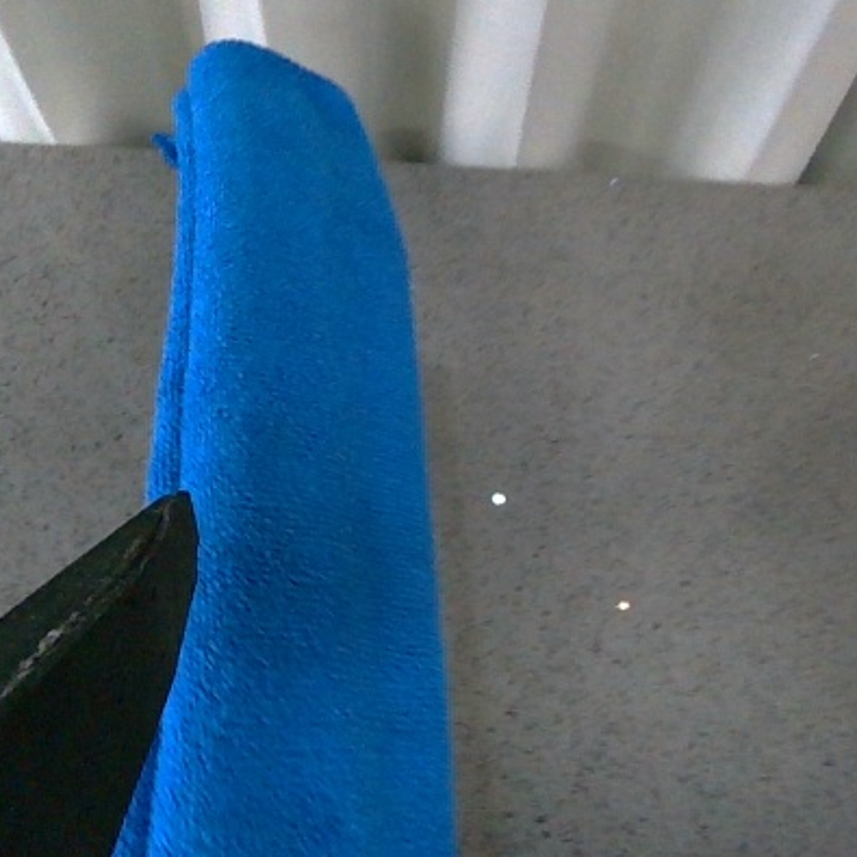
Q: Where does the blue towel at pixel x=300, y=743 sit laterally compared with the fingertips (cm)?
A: 4.7 centimeters to the left
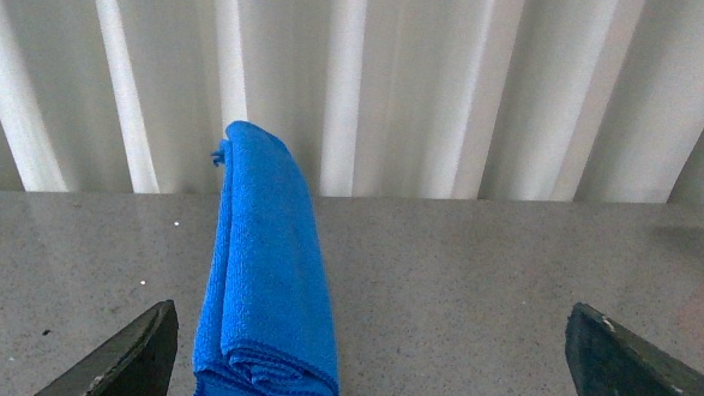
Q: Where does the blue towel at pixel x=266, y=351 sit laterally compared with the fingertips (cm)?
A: 3.9 centimeters to the left
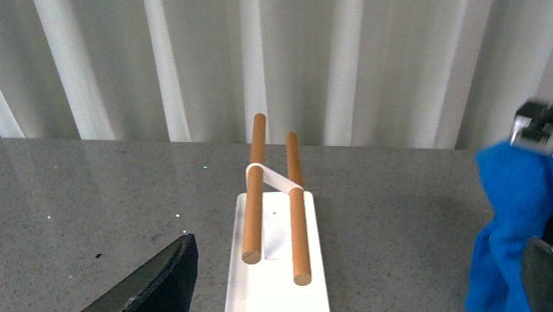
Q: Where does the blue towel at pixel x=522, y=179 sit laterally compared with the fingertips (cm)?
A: 14.4 centimeters to the right
